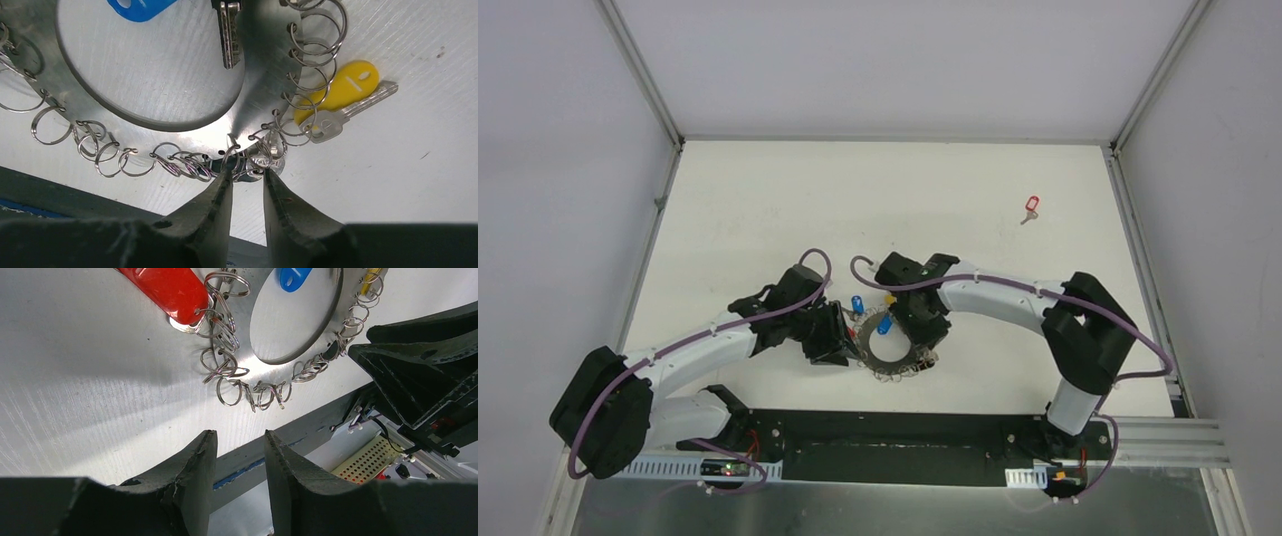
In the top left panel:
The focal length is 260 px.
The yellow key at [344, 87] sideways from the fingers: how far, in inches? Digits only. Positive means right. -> 1.9
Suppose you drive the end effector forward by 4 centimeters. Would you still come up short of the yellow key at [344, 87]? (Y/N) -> N.
